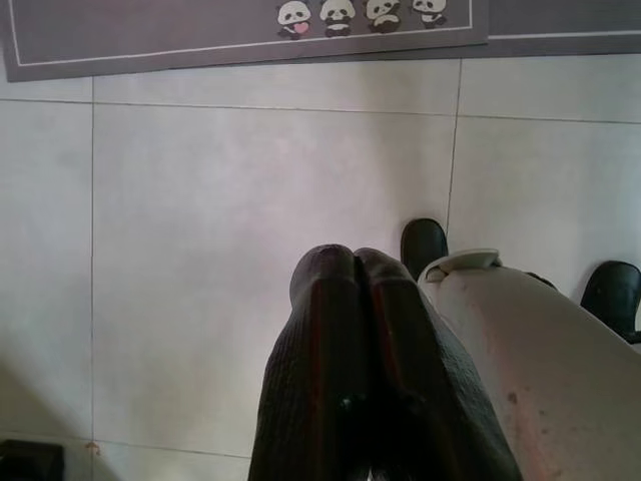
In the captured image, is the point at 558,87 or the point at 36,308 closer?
the point at 558,87

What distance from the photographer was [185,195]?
0.68 meters

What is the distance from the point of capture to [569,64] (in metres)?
0.59

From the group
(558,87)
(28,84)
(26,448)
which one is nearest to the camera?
(558,87)

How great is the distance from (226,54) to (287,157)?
179mm

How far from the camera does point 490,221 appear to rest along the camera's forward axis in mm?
625

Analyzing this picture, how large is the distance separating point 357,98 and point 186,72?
0.872ft

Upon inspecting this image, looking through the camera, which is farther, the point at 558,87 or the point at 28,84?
the point at 28,84

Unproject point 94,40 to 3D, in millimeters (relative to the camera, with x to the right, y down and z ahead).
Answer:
(-354, -311, 657)

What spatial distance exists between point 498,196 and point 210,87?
46.5 centimetres

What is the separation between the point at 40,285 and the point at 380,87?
657mm

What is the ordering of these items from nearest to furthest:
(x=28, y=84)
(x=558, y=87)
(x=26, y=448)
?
1. (x=558, y=87)
2. (x=28, y=84)
3. (x=26, y=448)

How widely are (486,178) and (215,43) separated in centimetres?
45.2

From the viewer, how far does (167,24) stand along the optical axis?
0.64 m

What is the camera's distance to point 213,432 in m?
0.73

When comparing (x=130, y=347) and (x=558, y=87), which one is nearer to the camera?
(x=558, y=87)

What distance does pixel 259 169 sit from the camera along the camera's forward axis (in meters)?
0.65

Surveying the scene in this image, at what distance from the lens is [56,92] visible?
0.68 metres

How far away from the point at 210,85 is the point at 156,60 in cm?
9.3

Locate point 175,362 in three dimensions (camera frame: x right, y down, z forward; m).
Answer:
(-0.249, 0.210, 0.718)

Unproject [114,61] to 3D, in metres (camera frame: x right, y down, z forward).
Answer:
(-0.324, -0.279, 0.658)

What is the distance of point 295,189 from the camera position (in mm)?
651

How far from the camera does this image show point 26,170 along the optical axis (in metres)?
0.70
